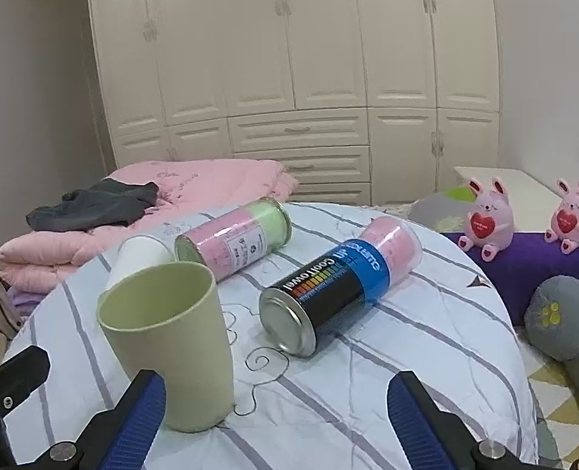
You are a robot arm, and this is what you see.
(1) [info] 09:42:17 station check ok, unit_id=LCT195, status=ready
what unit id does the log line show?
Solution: the unit id in the log is LCT195.
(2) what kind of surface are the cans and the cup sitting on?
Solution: they're on a round table with a white cover that has dark curvy lines on it.
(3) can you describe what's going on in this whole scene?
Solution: a gripper is reaching over a round table with a pale green cup, a black and blue can and a few other cylinder-shaped containers on it. behind the table there's a bed with pink bedding and a dark cloth on it, plus a wall of white cabinets. some plush toys, including pink ones with long ears, are off to the right.
(4) What's the depth to the black-blue can at pixel 336,287?
Solution: 1.0 ft
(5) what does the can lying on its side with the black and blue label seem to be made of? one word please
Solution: metal
